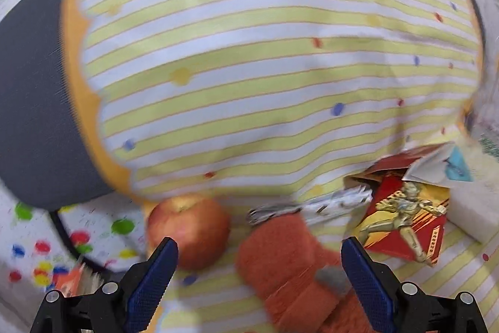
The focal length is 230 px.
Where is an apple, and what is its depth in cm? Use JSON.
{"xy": [190, 227], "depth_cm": 18.4}
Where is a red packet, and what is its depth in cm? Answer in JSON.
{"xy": [405, 223], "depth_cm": 16.9}
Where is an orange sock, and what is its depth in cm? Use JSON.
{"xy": [294, 279], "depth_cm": 15.9}
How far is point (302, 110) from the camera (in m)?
0.187
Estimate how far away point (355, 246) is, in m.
0.098
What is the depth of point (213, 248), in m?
0.196
